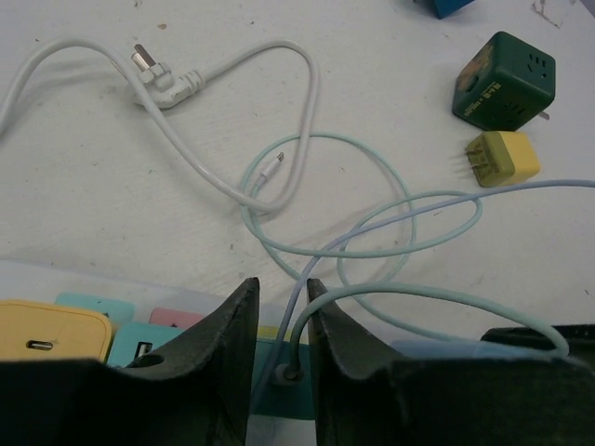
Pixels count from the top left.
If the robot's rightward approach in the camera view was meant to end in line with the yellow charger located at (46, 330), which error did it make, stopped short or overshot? overshot
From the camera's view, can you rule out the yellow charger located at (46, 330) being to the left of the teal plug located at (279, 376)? no
